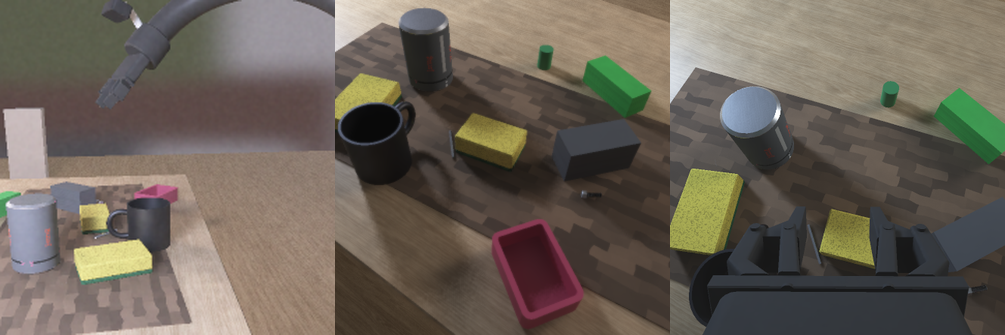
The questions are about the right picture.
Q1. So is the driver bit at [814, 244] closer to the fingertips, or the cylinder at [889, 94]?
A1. the driver bit

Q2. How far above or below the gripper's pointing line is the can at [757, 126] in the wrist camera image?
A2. 1.4 centimetres up

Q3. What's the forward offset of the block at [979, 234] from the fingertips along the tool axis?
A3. 15.5 centimetres

